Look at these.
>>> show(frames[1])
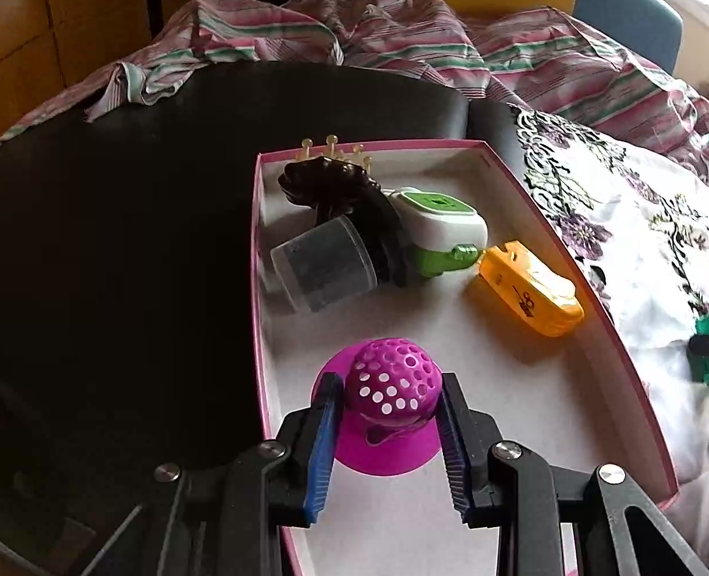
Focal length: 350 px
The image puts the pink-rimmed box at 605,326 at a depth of 16.8 centimetres.
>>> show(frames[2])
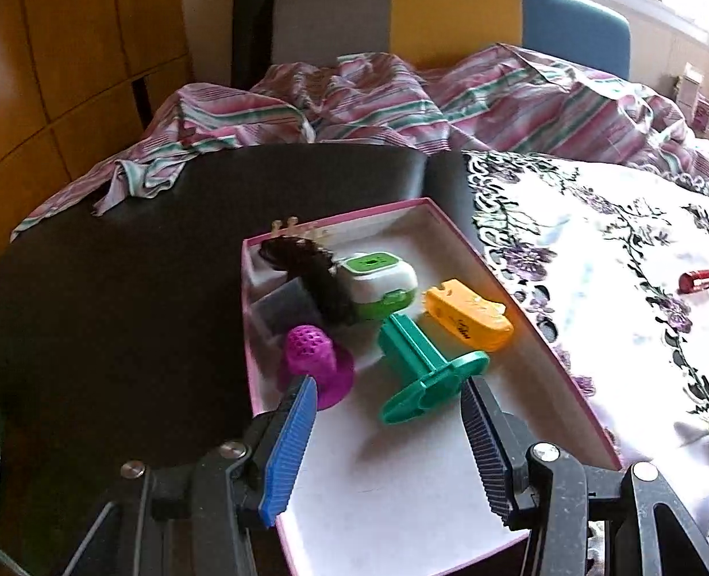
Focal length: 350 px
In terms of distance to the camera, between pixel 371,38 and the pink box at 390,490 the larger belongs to pixel 371,38.
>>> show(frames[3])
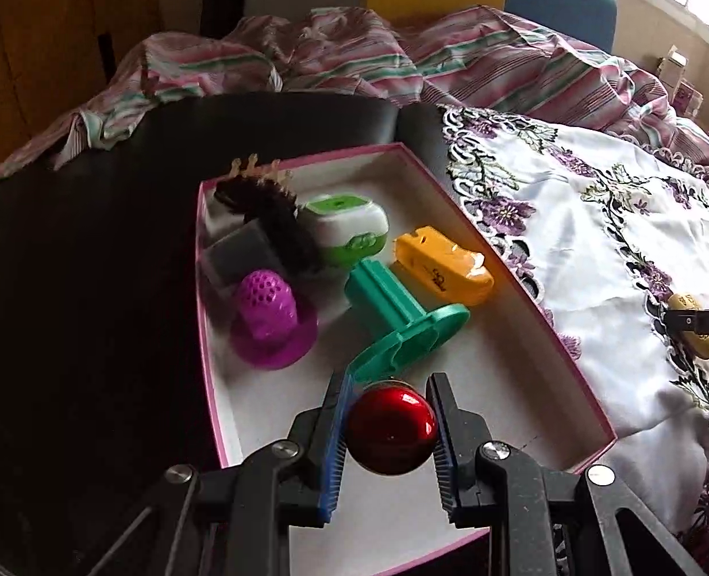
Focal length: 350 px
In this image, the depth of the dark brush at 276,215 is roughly 20.9 centimetres.
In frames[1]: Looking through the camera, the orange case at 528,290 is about 18.5 centimetres away.
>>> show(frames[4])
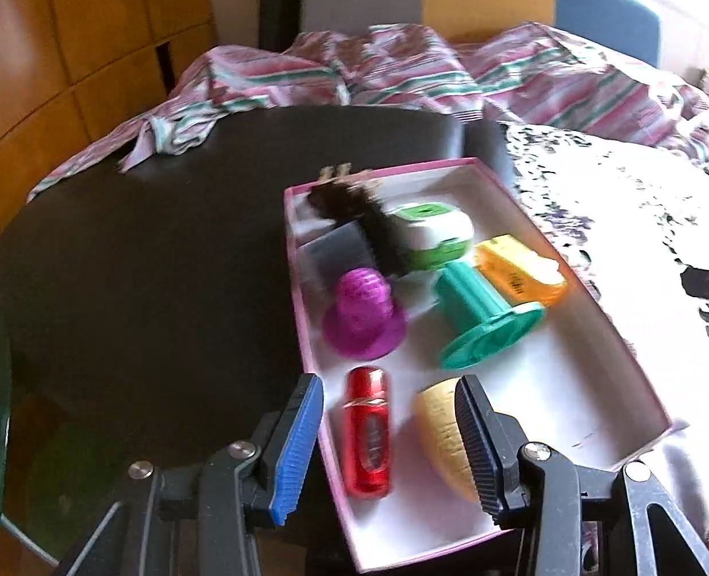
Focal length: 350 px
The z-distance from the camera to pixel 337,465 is 16.6 centimetres.
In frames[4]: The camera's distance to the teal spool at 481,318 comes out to 19.2 centimetres.
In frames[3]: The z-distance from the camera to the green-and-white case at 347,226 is 21.0 centimetres.
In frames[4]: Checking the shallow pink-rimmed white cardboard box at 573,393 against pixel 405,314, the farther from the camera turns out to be pixel 405,314.
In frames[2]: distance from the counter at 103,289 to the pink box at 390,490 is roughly 38.5 centimetres
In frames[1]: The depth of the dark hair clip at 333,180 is 19.8 centimetres.
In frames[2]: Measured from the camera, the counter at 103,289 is 35.0 centimetres away.
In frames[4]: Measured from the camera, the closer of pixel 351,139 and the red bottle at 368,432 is the red bottle at 368,432.
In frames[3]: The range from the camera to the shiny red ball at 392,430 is 8.9 centimetres.
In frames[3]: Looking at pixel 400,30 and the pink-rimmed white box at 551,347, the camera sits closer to the pink-rimmed white box at 551,347.
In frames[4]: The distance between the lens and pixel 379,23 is 81.4 centimetres.
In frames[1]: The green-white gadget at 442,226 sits 17.5 centimetres from the camera.
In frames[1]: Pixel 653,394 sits 16.9 centimetres from the camera.
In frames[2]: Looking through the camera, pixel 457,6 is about 73.0 centimetres away.
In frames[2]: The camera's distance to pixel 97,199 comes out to 54.0 centimetres.
